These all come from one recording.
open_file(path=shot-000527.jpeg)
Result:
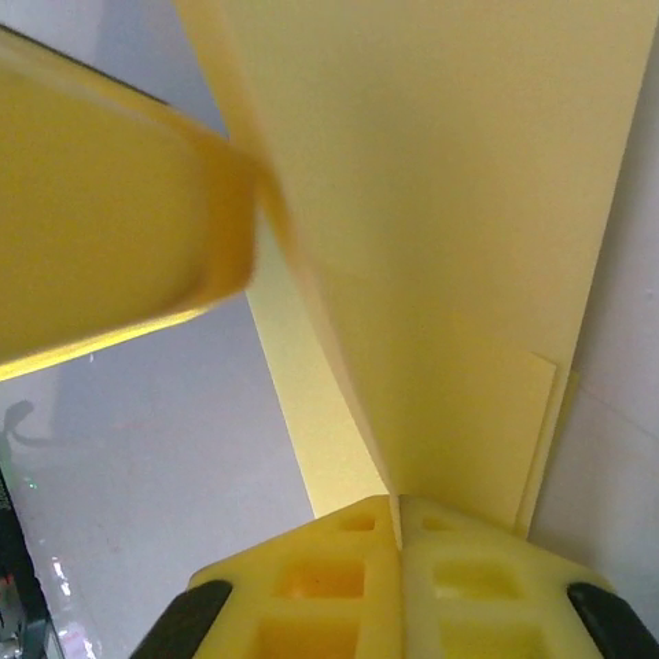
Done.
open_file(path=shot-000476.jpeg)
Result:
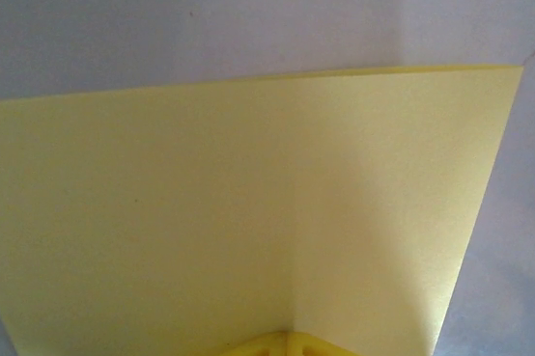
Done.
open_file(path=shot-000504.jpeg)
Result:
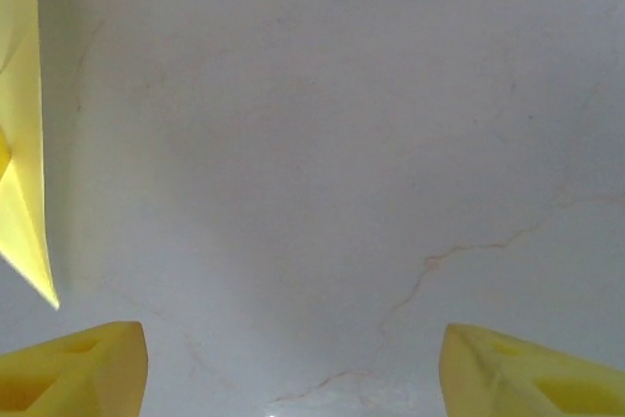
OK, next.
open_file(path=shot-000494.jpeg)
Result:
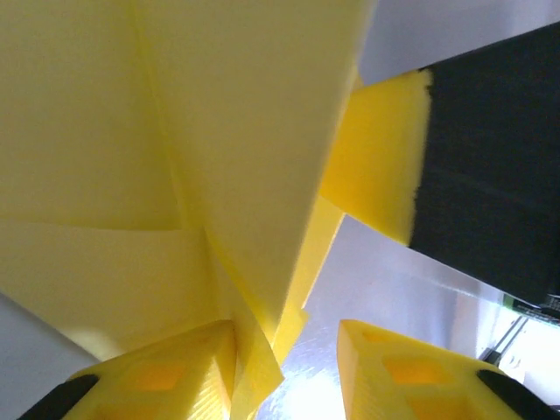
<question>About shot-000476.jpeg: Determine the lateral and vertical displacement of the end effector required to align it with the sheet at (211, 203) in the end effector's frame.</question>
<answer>1.3 centimeters left / 4.4 centimeters up</answer>
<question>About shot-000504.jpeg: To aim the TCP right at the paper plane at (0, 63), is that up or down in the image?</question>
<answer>Up</answer>
